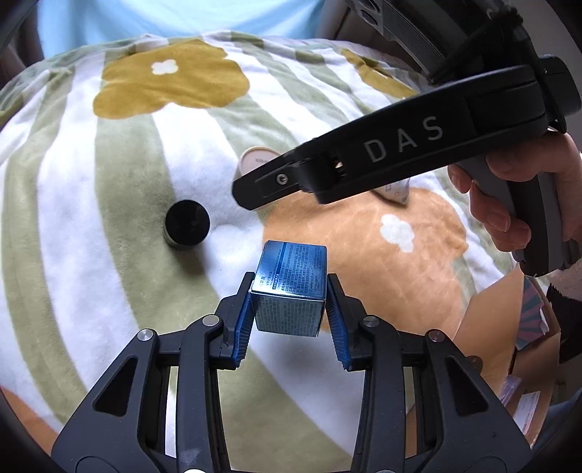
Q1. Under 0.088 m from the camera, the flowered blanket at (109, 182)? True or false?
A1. False

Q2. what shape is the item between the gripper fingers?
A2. Boxy, like a small cube

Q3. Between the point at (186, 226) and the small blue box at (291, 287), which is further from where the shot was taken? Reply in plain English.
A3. The point at (186, 226).

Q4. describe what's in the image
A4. A black gripper is at a small item over a floral, striped cloth, with a hand holding a black device marked DAS at the right and an open cardboard box in the lower right corner.

